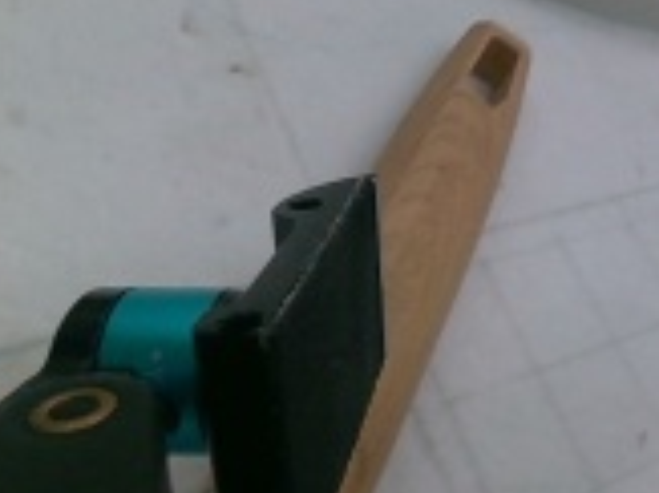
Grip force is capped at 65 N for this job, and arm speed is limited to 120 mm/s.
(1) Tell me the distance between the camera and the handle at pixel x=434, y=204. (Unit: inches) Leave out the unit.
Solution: 6.4
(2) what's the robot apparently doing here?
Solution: handling a wooden-handled utensil, it seems
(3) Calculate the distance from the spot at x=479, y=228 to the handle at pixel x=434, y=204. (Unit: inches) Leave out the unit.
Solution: 0.6
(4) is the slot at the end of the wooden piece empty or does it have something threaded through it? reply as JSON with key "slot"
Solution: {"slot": "empty"}
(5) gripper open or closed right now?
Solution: can't tell from this view
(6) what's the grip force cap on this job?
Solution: The grip force is capped at 65 N.
